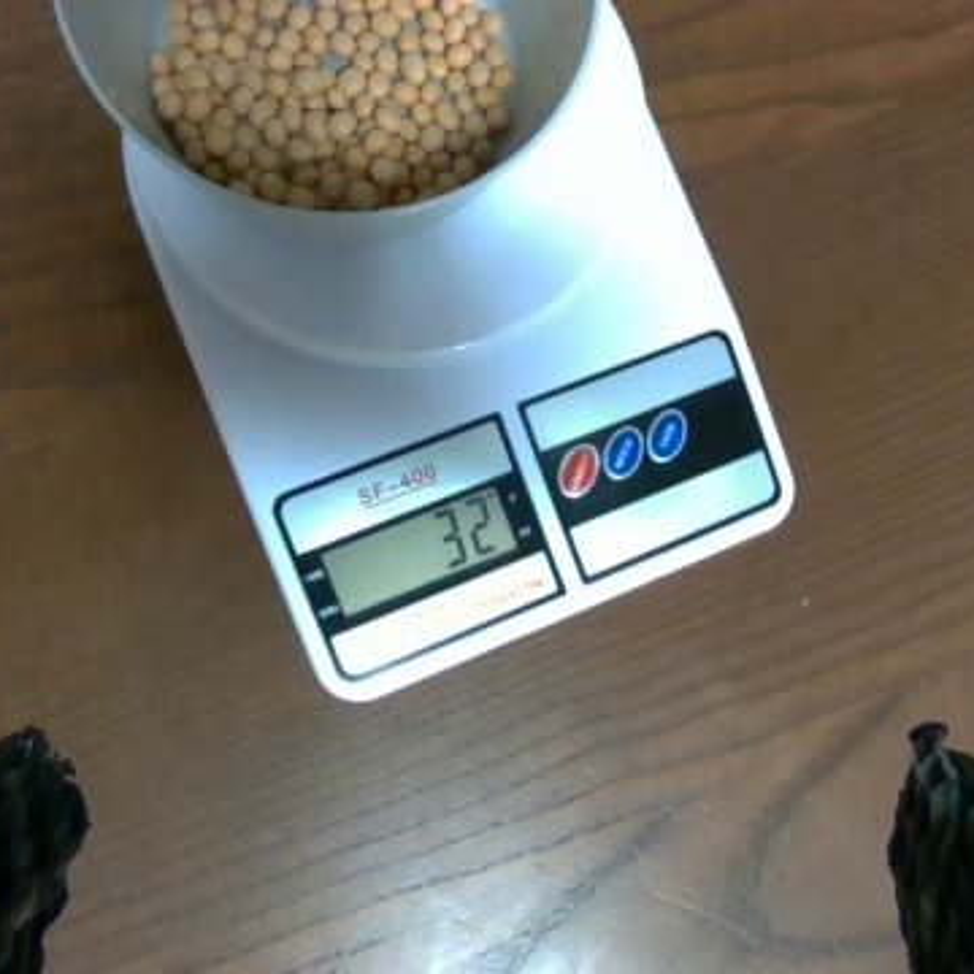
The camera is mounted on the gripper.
**Question:** How far does the TCP still need to travel forward to reach the level of the scale at x=472, y=361?
[A] 6.7 cm
[B] 26.6 cm
[C] 16.8 cm
[D] 10.6 cm
**Answer:** C

**Question:** For alignment with the scale at x=472, y=361, what lateral step should the arm take, in cm?
**Answer:** Left 0.6 cm

